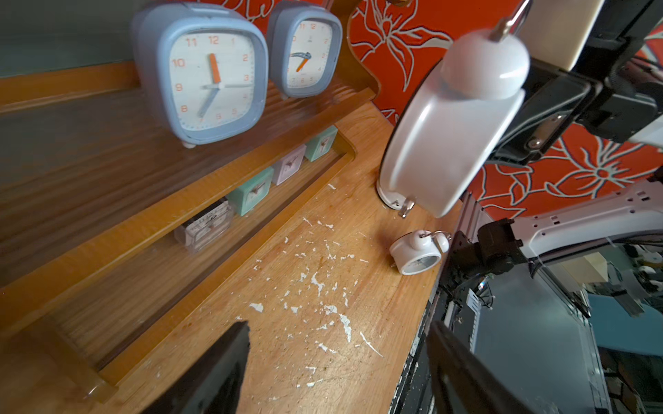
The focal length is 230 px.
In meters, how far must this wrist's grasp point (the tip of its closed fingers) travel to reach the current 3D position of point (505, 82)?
0.128

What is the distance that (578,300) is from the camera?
0.794 m

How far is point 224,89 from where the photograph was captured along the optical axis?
200 mm

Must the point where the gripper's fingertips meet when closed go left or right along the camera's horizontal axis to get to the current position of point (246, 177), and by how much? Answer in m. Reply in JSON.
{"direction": "left", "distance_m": 0.082}

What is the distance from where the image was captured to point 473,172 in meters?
0.125

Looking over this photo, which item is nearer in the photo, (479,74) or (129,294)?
(479,74)

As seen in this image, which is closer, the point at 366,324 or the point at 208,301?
the point at 208,301

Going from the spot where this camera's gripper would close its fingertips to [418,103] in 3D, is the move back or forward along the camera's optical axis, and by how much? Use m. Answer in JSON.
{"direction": "forward", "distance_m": 0.029}

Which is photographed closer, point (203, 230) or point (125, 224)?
point (125, 224)

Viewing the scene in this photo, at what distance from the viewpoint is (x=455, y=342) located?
0.075 meters

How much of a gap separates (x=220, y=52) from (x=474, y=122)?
185mm

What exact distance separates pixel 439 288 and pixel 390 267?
0.135 meters

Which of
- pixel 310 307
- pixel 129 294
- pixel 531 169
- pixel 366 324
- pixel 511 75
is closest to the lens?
pixel 511 75

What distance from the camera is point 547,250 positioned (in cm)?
43.2

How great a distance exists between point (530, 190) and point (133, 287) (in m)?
0.923

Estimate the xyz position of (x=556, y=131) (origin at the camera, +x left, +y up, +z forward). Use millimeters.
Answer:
(-191, 56, 201)

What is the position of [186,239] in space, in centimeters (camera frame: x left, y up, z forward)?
(16.8, -4.2, 26.3)

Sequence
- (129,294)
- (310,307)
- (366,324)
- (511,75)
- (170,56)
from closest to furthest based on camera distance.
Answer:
(511,75) < (170,56) < (129,294) < (310,307) < (366,324)

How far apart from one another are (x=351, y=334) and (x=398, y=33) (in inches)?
30.20

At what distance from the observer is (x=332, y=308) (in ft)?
1.180

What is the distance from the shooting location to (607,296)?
3.766 ft

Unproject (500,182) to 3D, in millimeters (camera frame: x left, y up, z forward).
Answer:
(-517, 52, 730)

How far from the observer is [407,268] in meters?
0.446

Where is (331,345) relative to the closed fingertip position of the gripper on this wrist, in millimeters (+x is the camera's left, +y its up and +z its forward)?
(6, -145, 238)

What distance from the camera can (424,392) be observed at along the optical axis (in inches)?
14.58

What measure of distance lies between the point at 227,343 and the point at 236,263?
24.3cm

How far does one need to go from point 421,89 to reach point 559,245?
0.485 meters
